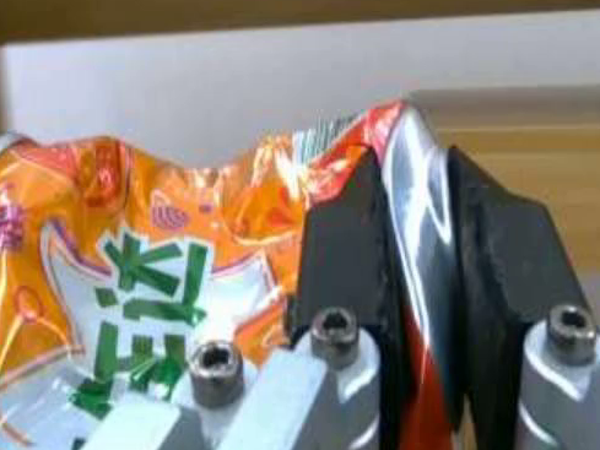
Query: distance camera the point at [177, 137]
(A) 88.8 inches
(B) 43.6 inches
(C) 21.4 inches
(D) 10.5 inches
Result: (B)
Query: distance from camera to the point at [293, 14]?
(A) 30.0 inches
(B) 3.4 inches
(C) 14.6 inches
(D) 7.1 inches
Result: (A)
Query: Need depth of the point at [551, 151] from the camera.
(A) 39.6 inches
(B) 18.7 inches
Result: (B)
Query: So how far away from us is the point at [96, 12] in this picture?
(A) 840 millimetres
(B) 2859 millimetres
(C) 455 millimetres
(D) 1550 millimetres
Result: (A)
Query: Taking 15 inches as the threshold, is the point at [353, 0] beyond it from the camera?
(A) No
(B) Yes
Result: (B)
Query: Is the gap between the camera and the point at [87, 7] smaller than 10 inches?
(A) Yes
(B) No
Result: (B)
